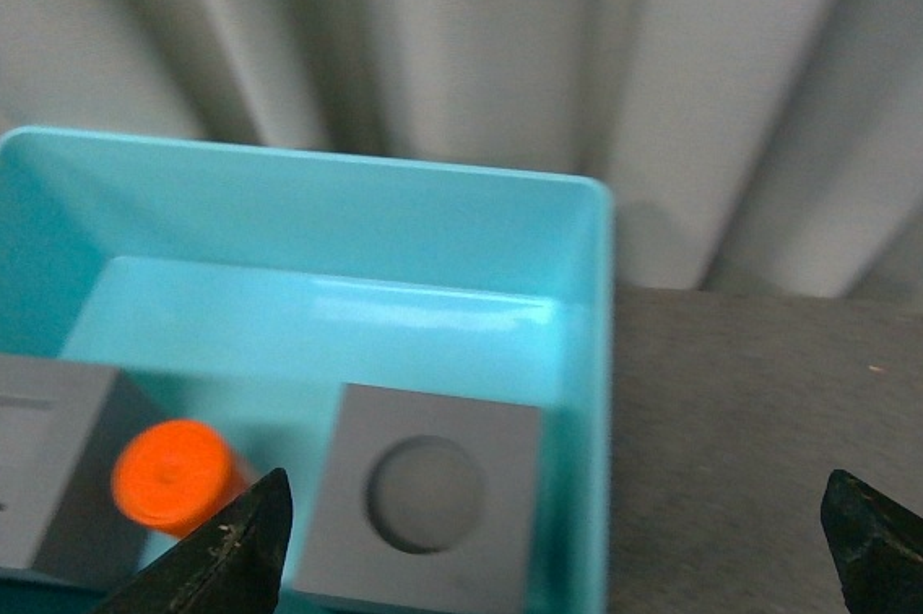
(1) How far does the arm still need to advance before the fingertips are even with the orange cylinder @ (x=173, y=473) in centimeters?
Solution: The orange cylinder @ (x=173, y=473) is 12.7 cm ahead.
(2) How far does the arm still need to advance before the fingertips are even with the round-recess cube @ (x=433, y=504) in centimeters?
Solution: The round-recess cube @ (x=433, y=504) is 12.6 cm ahead.
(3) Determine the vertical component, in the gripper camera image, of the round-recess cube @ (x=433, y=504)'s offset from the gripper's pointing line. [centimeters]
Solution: Target offset 12.7 cm down.
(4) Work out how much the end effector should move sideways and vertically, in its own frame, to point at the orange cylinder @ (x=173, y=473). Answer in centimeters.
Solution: Go 14.0 cm left and 11.2 cm down.
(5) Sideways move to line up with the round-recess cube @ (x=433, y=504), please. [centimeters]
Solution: Looks like 3.2 cm left.
